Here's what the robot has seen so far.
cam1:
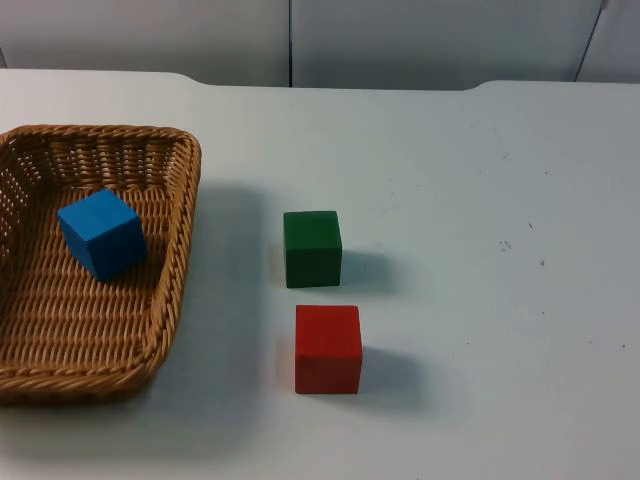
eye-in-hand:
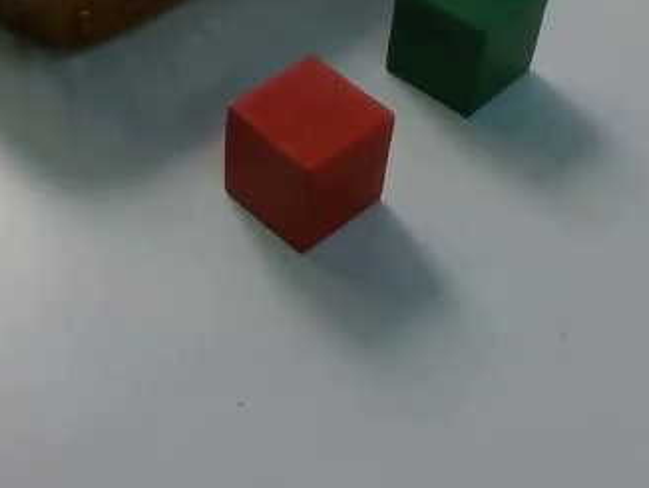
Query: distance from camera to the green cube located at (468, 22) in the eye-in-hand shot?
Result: about 52cm
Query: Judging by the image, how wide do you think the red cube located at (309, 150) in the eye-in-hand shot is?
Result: about 7cm
